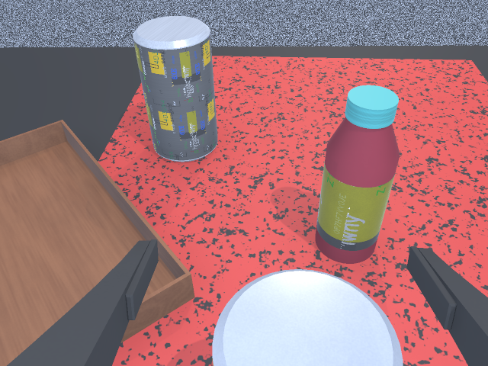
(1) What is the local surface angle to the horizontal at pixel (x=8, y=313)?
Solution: 0 deg
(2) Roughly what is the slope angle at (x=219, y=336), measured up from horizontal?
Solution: 44 deg
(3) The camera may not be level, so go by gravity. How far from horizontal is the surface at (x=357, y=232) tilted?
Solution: 90 deg
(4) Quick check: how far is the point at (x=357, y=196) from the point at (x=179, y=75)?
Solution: 18 centimetres
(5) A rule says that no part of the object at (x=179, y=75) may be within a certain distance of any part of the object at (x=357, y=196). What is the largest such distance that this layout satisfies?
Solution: 14 centimetres
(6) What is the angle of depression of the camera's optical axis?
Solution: 41 deg
